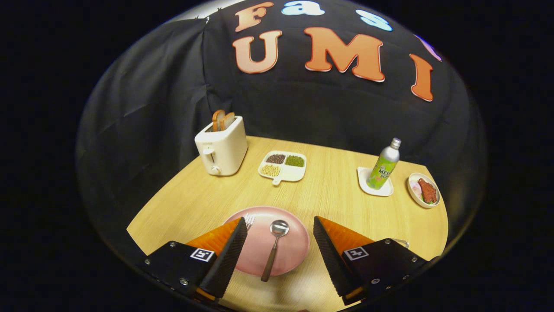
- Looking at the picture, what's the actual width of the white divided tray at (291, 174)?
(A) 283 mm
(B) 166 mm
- B
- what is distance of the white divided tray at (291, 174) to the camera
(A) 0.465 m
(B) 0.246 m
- A
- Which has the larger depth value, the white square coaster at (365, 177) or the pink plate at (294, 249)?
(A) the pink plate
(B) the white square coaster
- B
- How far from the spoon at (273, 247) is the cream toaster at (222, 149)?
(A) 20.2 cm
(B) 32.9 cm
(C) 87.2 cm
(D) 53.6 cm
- B
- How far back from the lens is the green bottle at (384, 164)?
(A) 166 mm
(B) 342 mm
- B
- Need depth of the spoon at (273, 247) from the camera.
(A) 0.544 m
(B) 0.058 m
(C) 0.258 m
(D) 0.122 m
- C
